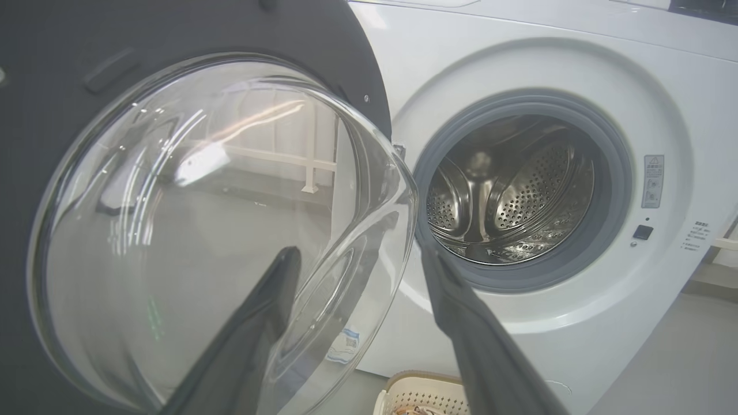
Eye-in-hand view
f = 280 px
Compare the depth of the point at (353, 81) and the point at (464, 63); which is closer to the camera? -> The point at (353, 81)
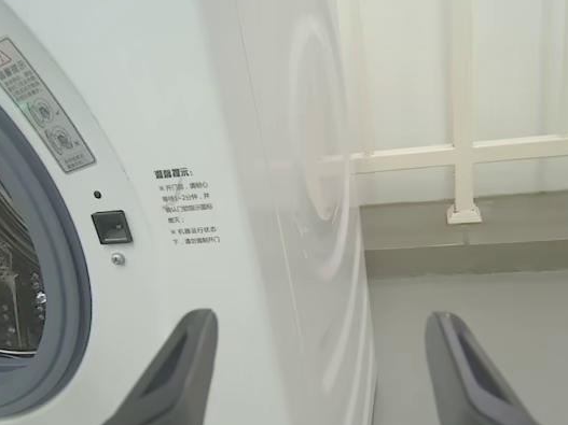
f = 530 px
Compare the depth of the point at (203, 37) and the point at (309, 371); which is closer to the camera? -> The point at (203, 37)
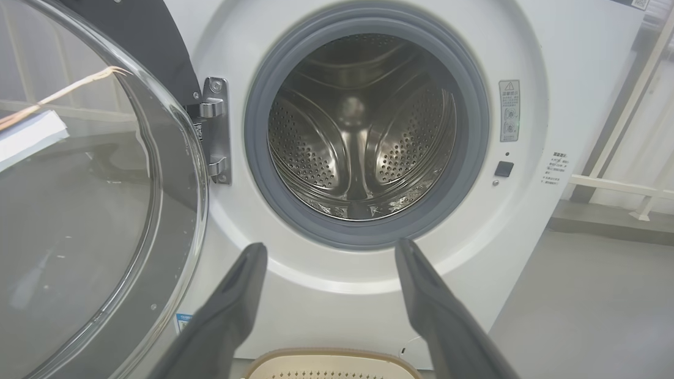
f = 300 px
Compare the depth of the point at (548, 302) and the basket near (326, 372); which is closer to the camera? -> The basket near (326, 372)
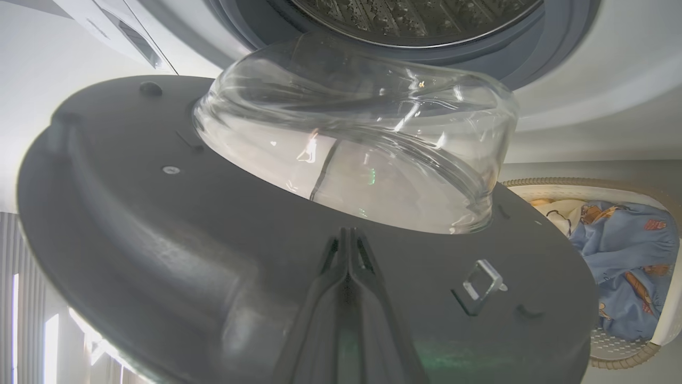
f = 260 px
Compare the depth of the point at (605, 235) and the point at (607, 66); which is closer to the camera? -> The point at (607, 66)
